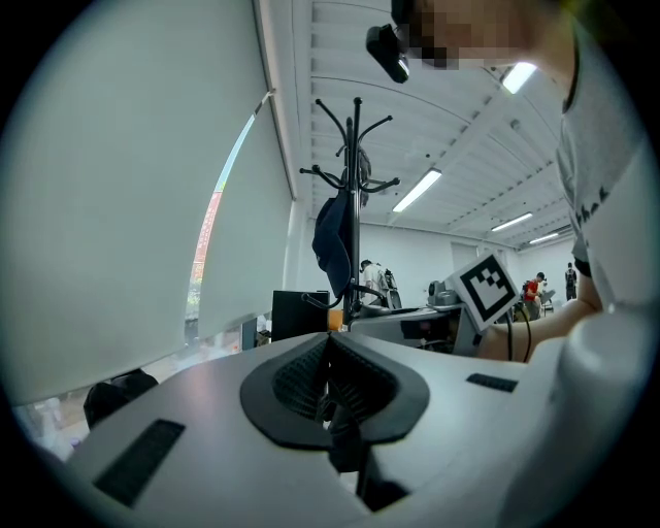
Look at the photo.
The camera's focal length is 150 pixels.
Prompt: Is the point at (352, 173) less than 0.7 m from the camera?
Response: Yes.

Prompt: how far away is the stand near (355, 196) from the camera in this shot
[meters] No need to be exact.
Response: ~0.4 m.

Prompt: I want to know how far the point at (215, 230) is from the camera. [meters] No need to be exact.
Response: ~0.7 m.

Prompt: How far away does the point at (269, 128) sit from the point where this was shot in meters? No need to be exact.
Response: ~1.1 m.

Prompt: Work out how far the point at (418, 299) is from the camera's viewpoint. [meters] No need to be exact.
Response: ~3.3 m.

